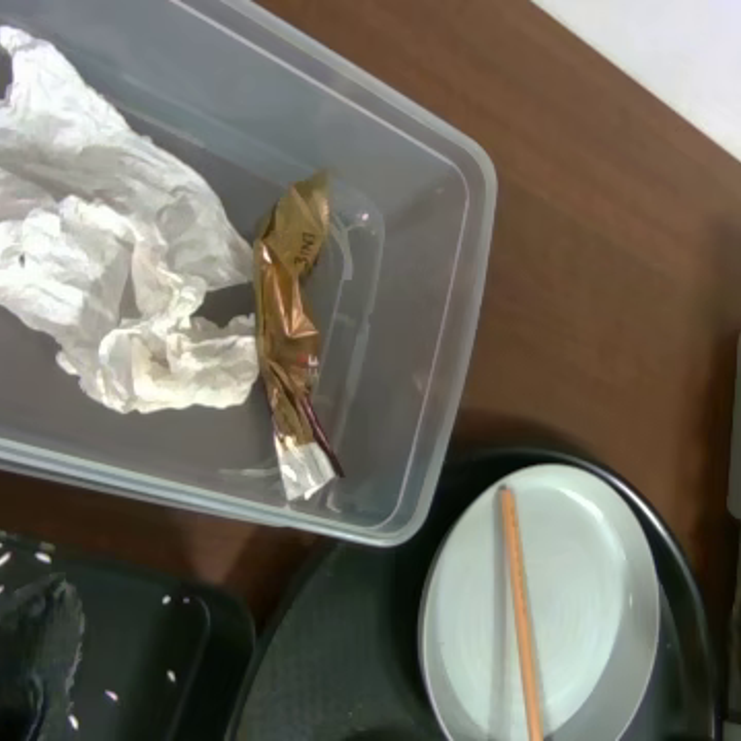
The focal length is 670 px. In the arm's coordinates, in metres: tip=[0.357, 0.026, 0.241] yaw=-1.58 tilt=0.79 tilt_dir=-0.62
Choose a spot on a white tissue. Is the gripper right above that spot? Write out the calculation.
White tissue: at (52, 208)
Going straight down, the gripper lands at: (138, 521)
Gap right in the picture ≈ -0.048 m
Gap up in the picture ≈ 0.125 m
Picture right, in the arm's axes = (cos(yaw), sin(yaw)) = (cos(-1.58), sin(-1.58)) = (-0.009, -1.000)
Picture up, in the arm's axes = (-sin(yaw), cos(yaw)) = (1.000, -0.009)
Move = gap right × picture right + gap up × picture up = -0.048 × (-0.009, -1.000) + 0.125 × (1.000, -0.009) = (0.125, 0.047) m
New position = tip + move = (0.357, 0.026) + (0.125, 0.047) = (0.482, 0.073) m
Length of the move = √(0.125² + 0.047²) = 0.134 m
Lined up (within 0.02 m)? 0.134 ≥ 0.02, so no
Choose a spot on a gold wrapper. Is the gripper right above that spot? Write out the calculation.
Gold wrapper: at (295, 229)
Going straight down, the gripper lands at: (138, 521)
Gap right in the picture ≈ 0.058 m
Gap up in the picture ≈ 0.142 m
Picture right, in the arm's axes = (cos(yaw), sin(yaw)) = (cos(-1.58), sin(-1.58)) = (-0.009, -1.000)
Picture up, in the arm's axes = (-sin(yaw), cos(yaw)) = (1.000, -0.009)
Move = gap right × picture right + gap up × picture up = 0.058 × (-0.009, -1.000) + 0.142 × (1.000, -0.009) = (0.141, -0.059) m
New position = tip + move = (0.357, 0.026) + (0.141, -0.059) = (0.498, -0.033) m
Length of the move = √(0.141² + (-0.059)²) = 0.153 m
Lined up (within 0.02 m)? 0.153 ≥ 0.02, so no
